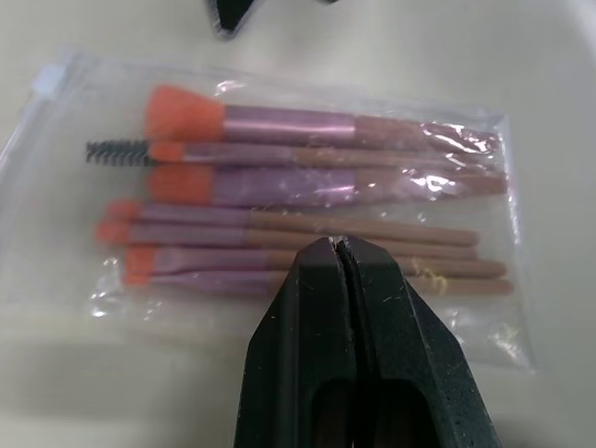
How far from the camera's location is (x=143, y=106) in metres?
0.135

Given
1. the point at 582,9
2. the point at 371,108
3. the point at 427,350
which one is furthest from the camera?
the point at 582,9

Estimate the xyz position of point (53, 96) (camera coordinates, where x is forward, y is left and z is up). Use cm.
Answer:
(13.4, 7.9, 4.1)

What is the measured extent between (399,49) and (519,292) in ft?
0.323

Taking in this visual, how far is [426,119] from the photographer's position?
0.140m

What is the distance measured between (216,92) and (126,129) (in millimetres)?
32

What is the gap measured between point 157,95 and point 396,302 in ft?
0.332

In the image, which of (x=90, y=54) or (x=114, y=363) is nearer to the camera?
(x=114, y=363)

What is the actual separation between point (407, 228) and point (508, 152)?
0.049 m

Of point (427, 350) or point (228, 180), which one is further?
point (228, 180)

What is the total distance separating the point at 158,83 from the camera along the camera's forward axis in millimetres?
140

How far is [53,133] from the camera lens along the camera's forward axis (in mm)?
128

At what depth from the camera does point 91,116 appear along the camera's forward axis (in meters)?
0.132

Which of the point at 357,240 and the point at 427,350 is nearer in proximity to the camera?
the point at 427,350

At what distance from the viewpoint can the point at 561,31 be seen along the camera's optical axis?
0.177 meters

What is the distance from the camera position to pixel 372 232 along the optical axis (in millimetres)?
116

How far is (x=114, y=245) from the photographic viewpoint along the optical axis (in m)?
0.111

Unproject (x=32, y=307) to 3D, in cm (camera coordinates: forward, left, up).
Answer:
(10.3, 6.5, -2.0)

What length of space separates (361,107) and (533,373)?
0.091 metres

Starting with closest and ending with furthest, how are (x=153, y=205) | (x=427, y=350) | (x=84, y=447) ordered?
(x=427, y=350), (x=84, y=447), (x=153, y=205)

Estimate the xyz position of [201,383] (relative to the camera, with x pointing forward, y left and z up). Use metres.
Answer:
(0.097, 0.022, -0.036)

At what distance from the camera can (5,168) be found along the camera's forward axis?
0.121m

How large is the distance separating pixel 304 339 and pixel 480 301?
6.7 cm
